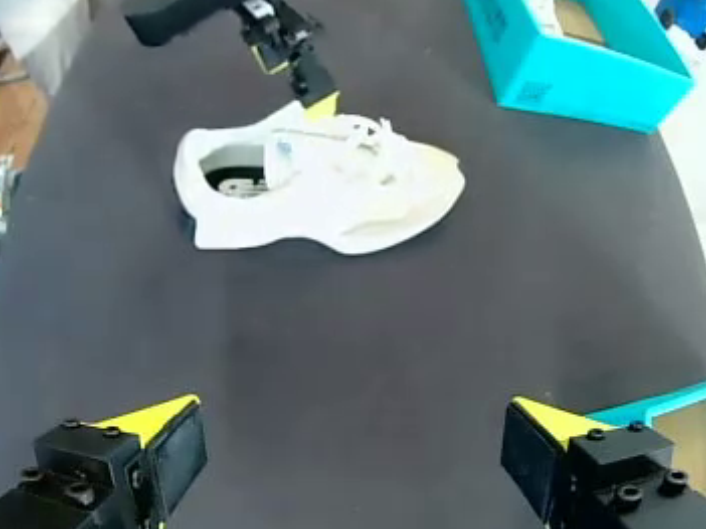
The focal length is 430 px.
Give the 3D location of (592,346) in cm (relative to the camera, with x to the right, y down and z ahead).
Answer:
(27.2, 9.6, 42.2)

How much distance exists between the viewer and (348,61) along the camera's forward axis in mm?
534

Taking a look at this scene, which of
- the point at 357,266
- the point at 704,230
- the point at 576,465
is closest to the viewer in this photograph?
the point at 576,465

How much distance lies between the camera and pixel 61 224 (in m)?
0.414

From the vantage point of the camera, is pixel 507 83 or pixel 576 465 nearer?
pixel 576 465

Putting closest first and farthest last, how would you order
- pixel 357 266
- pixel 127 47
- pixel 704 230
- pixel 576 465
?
1. pixel 576 465
2. pixel 357 266
3. pixel 127 47
4. pixel 704 230

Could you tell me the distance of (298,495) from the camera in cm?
34.7

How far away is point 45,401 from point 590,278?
0.631 meters

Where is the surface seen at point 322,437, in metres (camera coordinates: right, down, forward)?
(-0.028, 0.160, 0.369)

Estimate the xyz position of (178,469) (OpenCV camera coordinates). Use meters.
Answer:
(-0.043, 0.050, 0.089)

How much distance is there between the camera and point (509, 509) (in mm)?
354

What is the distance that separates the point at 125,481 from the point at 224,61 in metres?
0.570

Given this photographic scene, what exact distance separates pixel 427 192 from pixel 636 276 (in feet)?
1.027

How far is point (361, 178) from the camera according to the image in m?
0.362

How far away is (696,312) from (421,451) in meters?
0.443

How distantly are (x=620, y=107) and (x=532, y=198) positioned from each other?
0.766 feet

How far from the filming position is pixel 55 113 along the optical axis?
0.468 m

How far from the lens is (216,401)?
37.0 centimetres

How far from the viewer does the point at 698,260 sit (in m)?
0.484

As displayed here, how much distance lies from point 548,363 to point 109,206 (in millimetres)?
518

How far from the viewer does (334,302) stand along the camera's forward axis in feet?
1.362

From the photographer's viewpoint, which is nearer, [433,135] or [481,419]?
[481,419]
